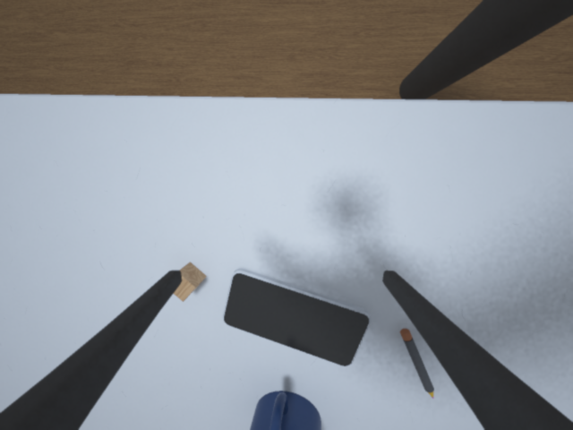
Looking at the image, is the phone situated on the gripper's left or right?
For the phone, it's right.
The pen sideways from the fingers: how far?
Roughly 13.1 centimeters to the right for the pen.
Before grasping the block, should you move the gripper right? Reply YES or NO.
NO
